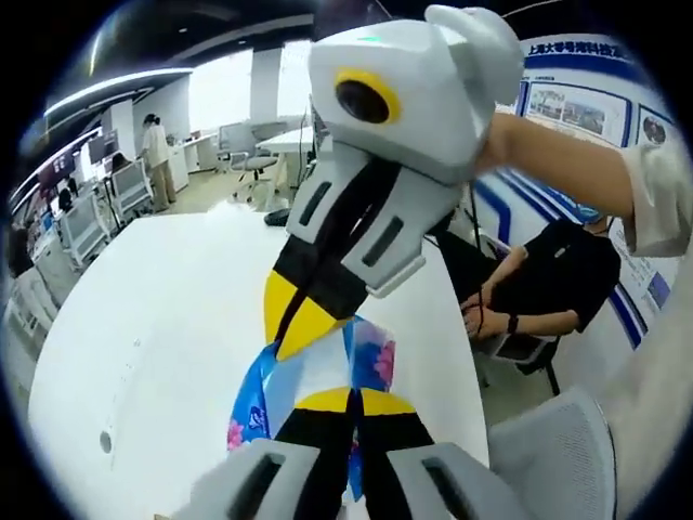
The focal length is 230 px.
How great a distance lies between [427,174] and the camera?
0.297ft

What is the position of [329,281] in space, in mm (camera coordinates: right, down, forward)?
(-13, 0, 109)

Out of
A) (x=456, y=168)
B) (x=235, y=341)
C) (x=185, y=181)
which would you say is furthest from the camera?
(x=185, y=181)

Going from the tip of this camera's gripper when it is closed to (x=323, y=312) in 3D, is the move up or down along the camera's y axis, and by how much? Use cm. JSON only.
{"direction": "up", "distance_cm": 3.6}

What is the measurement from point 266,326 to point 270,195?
234.6 centimetres

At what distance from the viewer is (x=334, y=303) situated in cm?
10.8

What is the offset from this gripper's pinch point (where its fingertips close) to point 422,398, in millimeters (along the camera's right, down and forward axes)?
(95, 113, 158)

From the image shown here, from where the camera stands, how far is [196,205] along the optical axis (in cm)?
225.7

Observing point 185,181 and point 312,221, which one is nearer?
point 312,221

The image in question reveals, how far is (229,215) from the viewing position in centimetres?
61.0

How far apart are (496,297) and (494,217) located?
5.529 feet

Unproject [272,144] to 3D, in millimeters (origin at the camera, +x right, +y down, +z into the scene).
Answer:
(-733, -1184, 1613)

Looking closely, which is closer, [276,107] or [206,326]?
[206,326]

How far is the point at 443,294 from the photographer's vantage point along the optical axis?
0.439 meters

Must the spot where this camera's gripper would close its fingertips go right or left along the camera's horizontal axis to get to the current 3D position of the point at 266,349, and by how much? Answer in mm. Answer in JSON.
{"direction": "left", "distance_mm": 50}

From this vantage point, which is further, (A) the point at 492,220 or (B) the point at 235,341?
(A) the point at 492,220

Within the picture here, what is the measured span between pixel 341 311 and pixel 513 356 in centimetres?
93.9

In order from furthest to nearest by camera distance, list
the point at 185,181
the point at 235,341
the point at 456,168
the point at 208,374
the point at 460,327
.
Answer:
1. the point at 185,181
2. the point at 460,327
3. the point at 235,341
4. the point at 208,374
5. the point at 456,168

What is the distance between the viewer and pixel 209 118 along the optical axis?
2.770 metres

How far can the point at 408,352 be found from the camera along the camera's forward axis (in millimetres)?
337

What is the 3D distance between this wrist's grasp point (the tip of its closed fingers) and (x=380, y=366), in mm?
16

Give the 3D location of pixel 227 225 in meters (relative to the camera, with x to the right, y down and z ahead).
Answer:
(-0.368, -0.159, 0.561)

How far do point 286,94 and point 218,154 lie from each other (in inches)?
62.50

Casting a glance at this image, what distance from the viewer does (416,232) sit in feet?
0.322

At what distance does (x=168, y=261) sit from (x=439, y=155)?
62.6 cm

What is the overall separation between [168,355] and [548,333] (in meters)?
0.928

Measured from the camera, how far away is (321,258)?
0.112m
